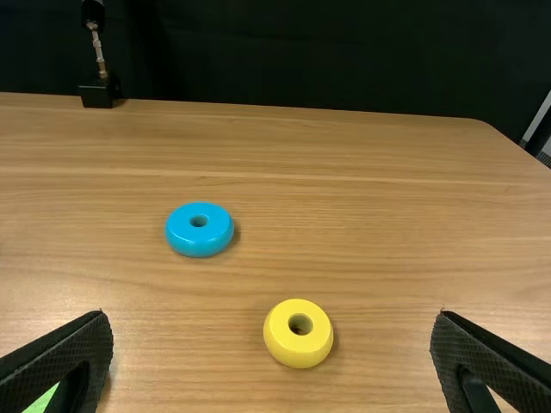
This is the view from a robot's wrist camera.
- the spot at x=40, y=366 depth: 0.068 m
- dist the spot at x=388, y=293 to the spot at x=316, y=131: 0.315 m
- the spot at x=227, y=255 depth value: 0.307 m
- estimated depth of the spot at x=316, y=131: 0.531 m
